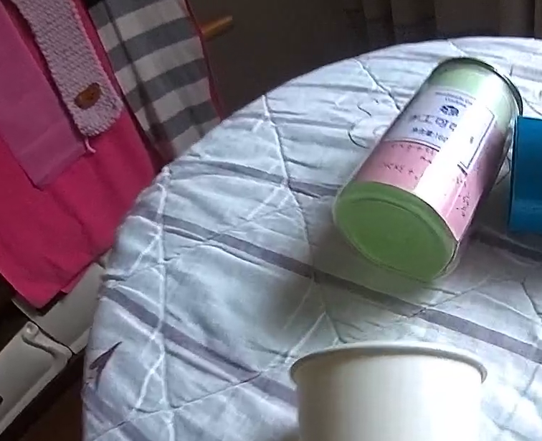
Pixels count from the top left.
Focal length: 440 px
**Depth comparison between the round quilted table seen at (239, 306) and the pink-and-green canister seen at (427, 175): which is farther? Format: JSON**
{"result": "round quilted table"}

**What's the range from the camera to the point at (538, 203) in inches? Format: JSON**
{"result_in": 7.4}

**In this picture, how far from the camera is the point at (231, 81) in inches? Format: JSON**
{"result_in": 52.9}

**how far away is the point at (169, 253) from the camera in this shot
(Unit: inches) Format: JSON**
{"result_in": 11.9}

